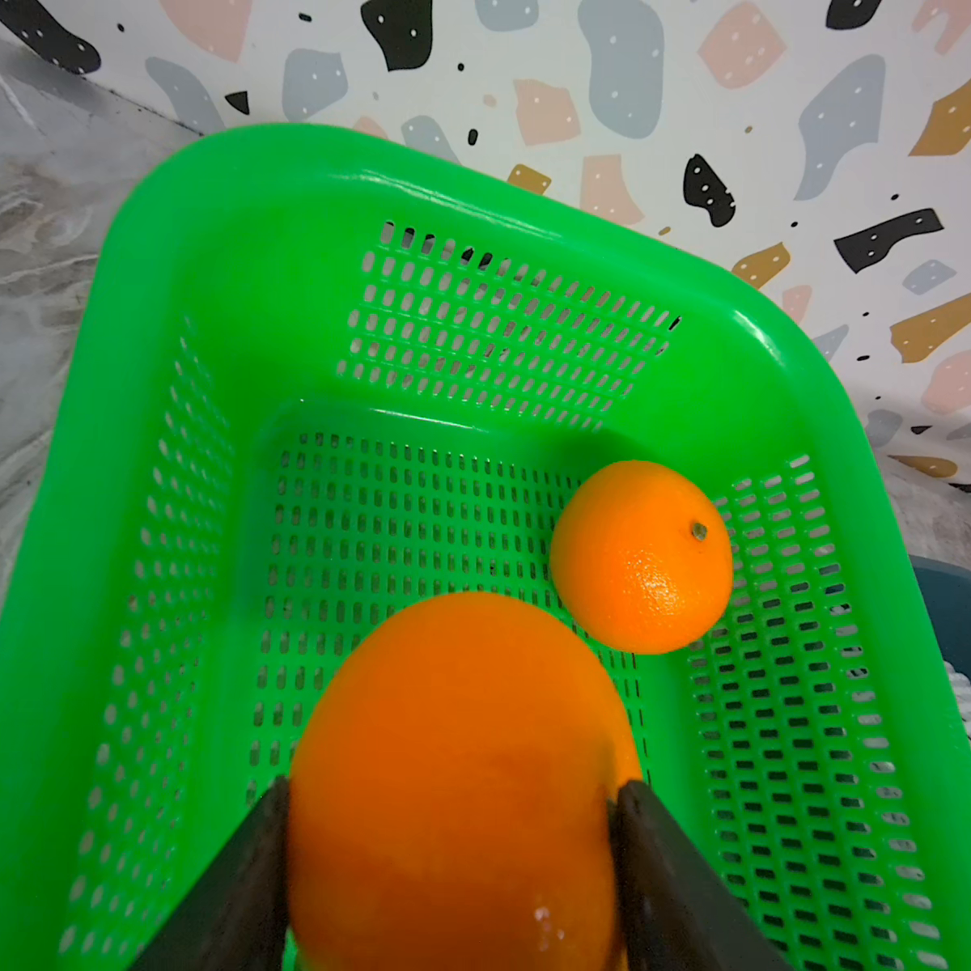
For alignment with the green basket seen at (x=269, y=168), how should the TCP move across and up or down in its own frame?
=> 4.9 centimeters to the left, then 9.8 centimeters up
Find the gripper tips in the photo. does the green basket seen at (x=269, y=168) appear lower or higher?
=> higher
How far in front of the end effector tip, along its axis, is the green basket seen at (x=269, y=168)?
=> ~11.0 centimeters
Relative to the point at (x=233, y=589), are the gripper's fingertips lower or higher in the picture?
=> lower
